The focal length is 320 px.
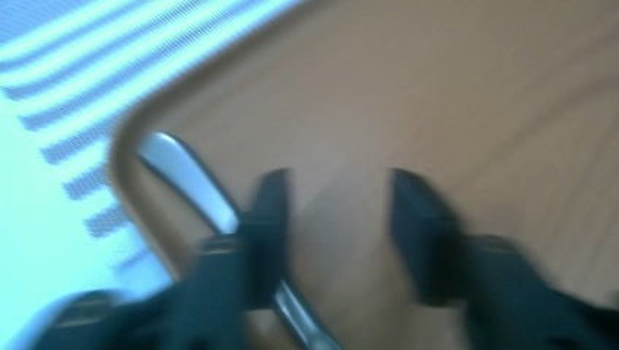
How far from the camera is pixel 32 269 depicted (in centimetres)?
12.4

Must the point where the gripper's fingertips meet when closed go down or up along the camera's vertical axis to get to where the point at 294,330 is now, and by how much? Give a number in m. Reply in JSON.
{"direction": "down", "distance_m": 0.047}

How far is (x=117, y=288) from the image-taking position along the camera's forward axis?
12.2 centimetres

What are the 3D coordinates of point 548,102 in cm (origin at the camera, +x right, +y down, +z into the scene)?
(11.5, -3.5, 15.1)

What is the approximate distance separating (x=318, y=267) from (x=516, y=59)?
0.480 ft

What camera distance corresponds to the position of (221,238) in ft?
0.24

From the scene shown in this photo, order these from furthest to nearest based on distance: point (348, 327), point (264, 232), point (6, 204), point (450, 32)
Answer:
point (450, 32) > point (6, 204) > point (348, 327) > point (264, 232)

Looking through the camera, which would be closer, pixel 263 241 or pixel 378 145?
pixel 263 241

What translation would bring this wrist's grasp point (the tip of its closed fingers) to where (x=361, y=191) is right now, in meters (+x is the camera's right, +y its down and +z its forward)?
(0.012, 0.000, 0.020)

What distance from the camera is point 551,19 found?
0.17 metres

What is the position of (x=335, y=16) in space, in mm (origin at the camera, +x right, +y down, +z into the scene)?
(14, -87, 173)

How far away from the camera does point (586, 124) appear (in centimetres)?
14.7

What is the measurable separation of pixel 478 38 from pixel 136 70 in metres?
0.18

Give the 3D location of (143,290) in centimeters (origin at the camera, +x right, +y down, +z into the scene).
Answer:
(-6.4, 4.5, 12.2)

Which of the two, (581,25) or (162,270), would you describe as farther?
(581,25)

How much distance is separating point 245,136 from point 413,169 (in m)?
0.08

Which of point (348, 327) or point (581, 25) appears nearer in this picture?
point (348, 327)

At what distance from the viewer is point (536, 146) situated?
0.466 ft

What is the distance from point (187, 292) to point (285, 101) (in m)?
0.11

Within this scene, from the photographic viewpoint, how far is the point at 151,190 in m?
0.13

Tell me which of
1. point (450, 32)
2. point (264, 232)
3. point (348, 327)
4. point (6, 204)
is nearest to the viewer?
point (264, 232)

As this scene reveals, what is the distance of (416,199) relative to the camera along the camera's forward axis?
8.4 cm

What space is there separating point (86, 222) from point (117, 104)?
0.196 feet

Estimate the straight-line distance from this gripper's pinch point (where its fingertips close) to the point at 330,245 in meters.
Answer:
0.02

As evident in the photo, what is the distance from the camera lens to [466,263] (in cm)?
6.7

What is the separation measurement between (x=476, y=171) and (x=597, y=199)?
0.05m

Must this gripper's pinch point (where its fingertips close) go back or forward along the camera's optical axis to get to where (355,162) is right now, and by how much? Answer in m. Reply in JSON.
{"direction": "forward", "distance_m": 0.025}
